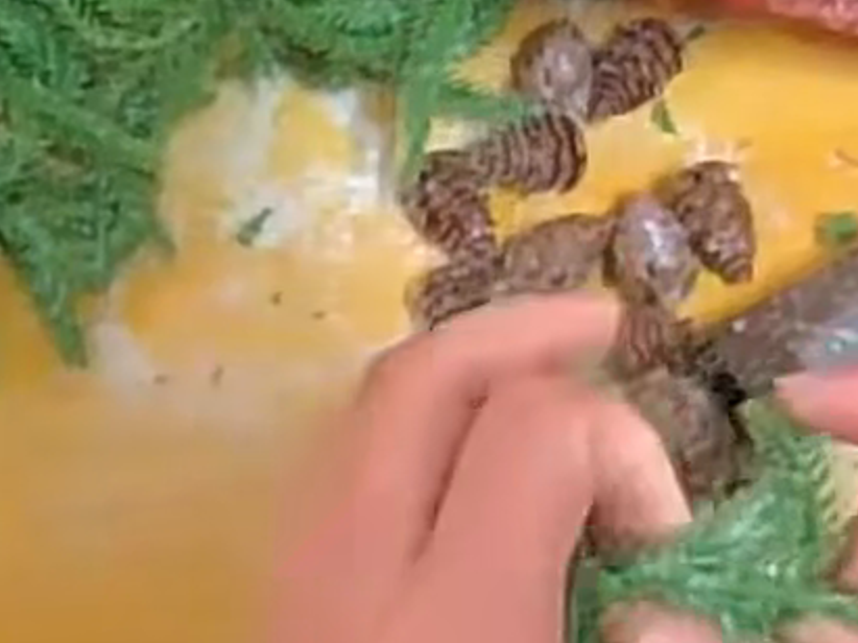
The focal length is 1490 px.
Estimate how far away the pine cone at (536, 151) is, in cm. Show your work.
Endpoints: (472, 150), (586, 150)
Real size: about 3.3 cm
Size in the image = 586 - 472 = 114 px
Depth = focal length * real size / size in the image = 1490 * 3.3 / 114 = 43.1 cm
